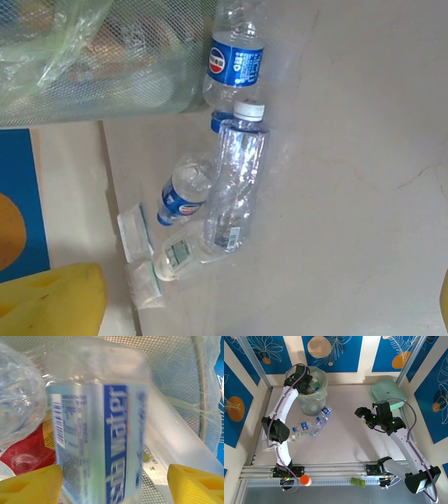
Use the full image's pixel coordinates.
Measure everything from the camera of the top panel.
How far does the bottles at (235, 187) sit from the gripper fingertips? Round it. About 32 centimeters.
